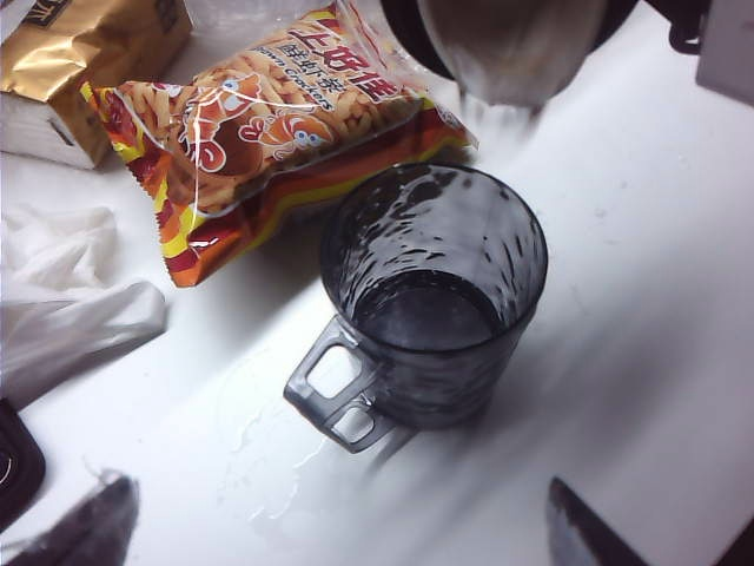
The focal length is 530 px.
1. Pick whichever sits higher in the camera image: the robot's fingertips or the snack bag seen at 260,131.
the snack bag seen at 260,131
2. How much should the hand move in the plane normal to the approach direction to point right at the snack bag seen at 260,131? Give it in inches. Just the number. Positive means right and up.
(-2.0, 0.8)
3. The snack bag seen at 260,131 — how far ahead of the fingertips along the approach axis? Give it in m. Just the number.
0.187
